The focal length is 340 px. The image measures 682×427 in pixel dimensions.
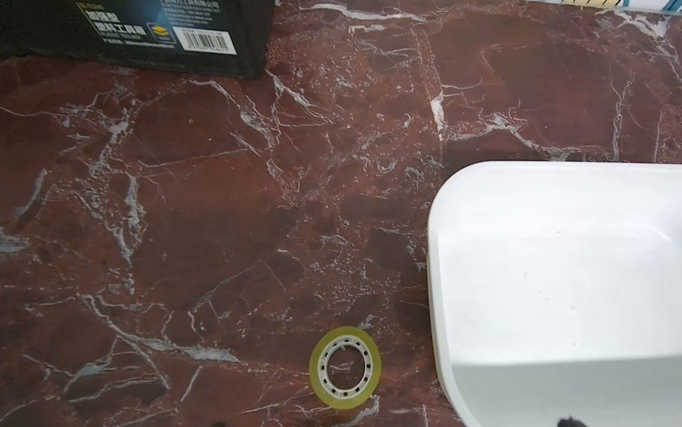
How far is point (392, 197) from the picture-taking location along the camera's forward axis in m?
0.280

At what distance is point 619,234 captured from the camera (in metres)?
0.249

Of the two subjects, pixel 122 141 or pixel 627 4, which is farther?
pixel 627 4

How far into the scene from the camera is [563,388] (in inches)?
8.05

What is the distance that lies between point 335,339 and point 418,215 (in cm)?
11.4

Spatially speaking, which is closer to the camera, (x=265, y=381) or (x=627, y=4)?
(x=265, y=381)

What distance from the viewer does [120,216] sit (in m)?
0.282

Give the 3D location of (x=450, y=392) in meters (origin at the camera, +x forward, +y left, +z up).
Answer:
(0.157, -0.056, -0.085)

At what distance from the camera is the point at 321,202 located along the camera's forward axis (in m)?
0.280

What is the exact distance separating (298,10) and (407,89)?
141mm

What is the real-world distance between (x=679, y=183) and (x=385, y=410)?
260mm

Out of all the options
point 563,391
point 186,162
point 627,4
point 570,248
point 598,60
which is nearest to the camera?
point 563,391

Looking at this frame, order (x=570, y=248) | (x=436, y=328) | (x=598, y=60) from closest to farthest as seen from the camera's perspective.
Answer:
1. (x=436, y=328)
2. (x=570, y=248)
3. (x=598, y=60)

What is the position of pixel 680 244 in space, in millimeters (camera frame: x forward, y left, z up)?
(237, -283, -23)

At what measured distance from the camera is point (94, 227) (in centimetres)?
27.9

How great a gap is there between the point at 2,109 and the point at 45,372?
0.210m

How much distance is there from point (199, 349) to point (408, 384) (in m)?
0.143

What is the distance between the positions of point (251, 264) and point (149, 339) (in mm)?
77

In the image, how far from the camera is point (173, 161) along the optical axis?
30.1 centimetres

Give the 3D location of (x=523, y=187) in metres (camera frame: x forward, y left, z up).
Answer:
(0.224, -0.131, 0.017)

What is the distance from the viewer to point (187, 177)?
0.967 ft

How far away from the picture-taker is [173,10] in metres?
0.280

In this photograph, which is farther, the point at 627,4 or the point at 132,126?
the point at 627,4
